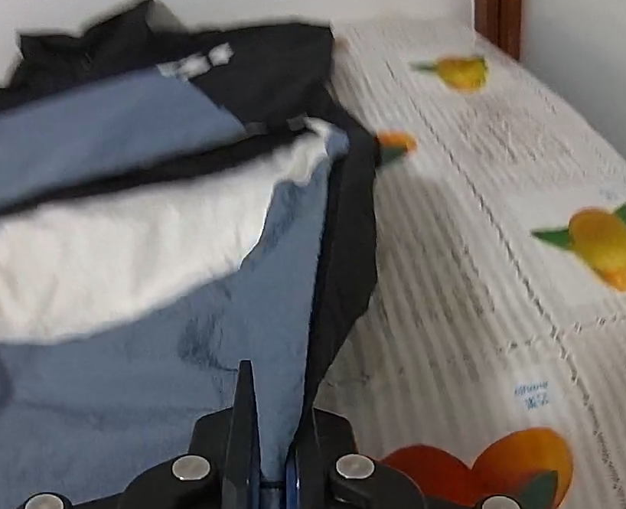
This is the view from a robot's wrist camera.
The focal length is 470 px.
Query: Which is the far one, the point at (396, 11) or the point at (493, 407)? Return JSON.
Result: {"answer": "point at (396, 11)"}
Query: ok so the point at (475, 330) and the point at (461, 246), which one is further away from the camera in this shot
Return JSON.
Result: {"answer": "point at (461, 246)"}
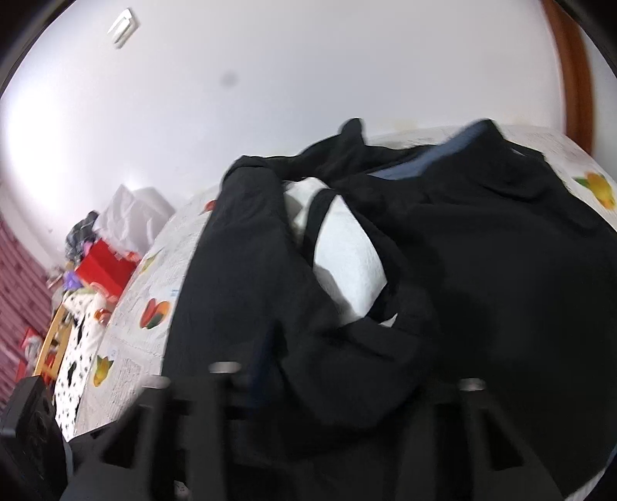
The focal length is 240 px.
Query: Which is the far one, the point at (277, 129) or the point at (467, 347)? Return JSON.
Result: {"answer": "point at (277, 129)"}
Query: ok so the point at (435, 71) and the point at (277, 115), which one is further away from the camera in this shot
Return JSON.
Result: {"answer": "point at (277, 115)"}
